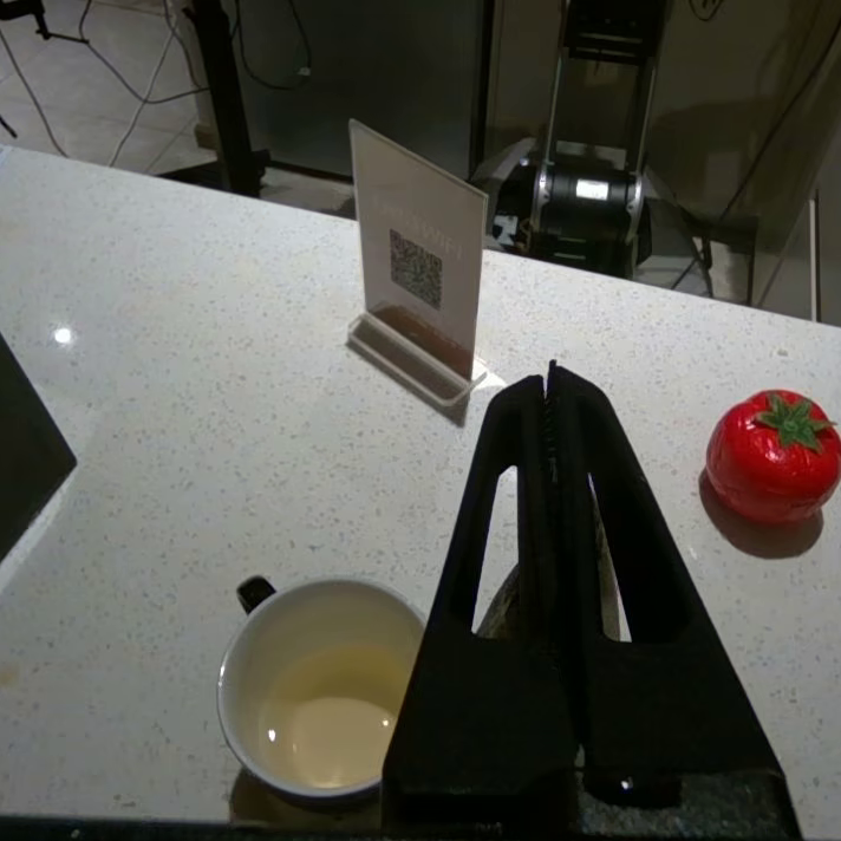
Which direction, right or left from the camera's perspective, does the red tomato toy travel if someone pushes it directly away from the cup?
right
Suppose a straight sweep across the picture passes the cup and then the red tomato toy. Does it end on the right or left side?
right
